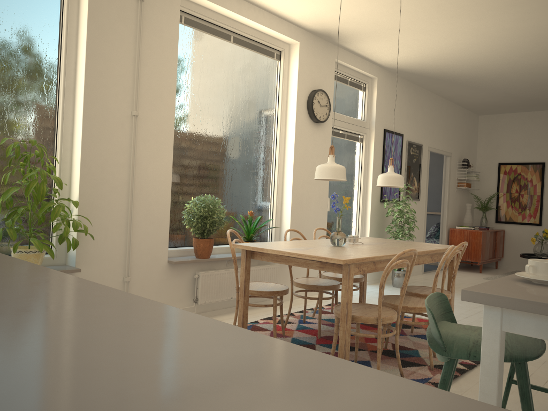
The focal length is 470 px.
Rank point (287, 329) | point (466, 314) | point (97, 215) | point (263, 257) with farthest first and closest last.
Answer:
point (466, 314) → point (287, 329) → point (97, 215) → point (263, 257)

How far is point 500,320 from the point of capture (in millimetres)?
1228

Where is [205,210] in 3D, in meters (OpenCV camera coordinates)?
(-0.57, 0.07, 3.97)

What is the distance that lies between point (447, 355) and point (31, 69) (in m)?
3.09

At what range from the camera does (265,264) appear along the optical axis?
4712mm

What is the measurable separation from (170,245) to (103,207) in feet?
2.72

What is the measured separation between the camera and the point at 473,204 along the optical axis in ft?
30.2

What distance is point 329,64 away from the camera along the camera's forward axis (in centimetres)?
545

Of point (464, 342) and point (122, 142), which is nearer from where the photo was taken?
point (464, 342)

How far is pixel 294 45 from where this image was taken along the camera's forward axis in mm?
5079

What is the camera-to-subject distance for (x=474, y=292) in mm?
1204

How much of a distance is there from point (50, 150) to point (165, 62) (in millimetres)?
1120

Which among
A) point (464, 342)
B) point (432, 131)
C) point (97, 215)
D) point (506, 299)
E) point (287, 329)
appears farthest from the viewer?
point (432, 131)

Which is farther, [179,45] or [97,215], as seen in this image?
[179,45]

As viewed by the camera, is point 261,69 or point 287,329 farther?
point 261,69

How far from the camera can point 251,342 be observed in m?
0.46

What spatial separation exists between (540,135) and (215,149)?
22.0ft

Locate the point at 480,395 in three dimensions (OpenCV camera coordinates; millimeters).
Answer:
(547, 510, 1254)

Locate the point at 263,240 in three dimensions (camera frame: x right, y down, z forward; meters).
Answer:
(-0.11, 0.40, 4.99)

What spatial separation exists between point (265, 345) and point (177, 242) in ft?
12.5

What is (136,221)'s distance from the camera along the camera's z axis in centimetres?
365

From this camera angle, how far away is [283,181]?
5.12 m

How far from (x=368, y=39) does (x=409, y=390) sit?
17.6 ft
